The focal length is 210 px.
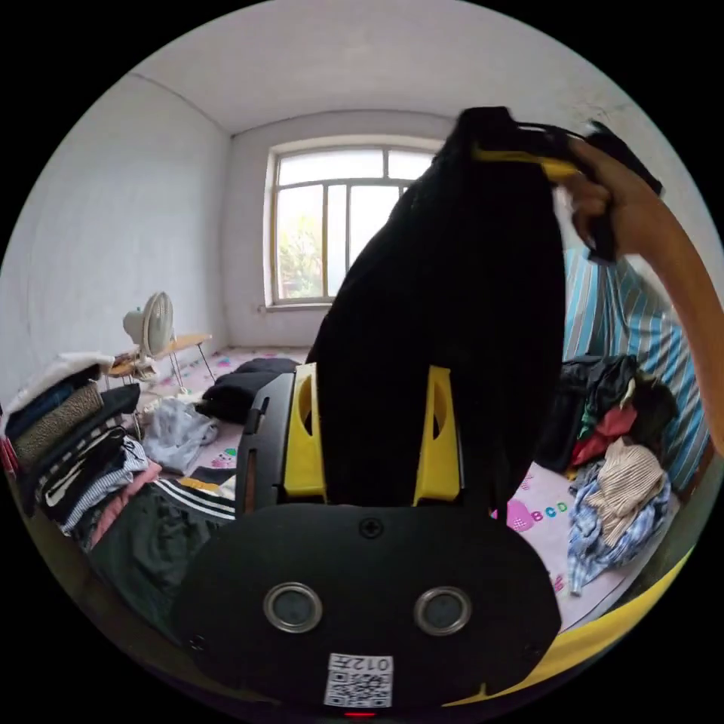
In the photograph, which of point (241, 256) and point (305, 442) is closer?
point (305, 442)

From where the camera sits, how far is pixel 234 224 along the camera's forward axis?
1.77 metres

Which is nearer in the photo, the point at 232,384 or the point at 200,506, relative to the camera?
the point at 200,506

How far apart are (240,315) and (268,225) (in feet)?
3.48

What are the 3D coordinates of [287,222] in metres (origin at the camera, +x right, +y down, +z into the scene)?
(-0.871, -1.618, 1.940)

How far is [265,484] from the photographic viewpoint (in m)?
0.06

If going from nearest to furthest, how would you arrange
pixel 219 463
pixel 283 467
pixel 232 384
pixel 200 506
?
pixel 283 467, pixel 200 506, pixel 219 463, pixel 232 384

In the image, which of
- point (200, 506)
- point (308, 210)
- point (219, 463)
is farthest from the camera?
point (308, 210)

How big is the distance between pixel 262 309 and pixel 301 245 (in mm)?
828

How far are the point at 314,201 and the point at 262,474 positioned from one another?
8.687ft

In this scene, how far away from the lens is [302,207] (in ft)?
6.19

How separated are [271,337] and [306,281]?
73.7cm

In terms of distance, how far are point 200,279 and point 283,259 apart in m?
0.95

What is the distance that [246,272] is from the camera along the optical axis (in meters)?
1.97

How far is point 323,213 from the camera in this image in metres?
1.91

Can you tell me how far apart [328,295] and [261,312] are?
77.3 cm

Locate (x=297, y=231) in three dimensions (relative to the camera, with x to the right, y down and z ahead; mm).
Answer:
(-753, -1509, 1979)

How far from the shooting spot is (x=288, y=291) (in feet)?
7.24

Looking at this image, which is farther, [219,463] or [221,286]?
[221,286]

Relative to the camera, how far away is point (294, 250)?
2055 mm

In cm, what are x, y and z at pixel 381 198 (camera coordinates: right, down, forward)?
(16.6, -183.8, 186.5)

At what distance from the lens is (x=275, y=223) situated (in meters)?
1.92

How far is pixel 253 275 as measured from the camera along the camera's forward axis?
1.99 m
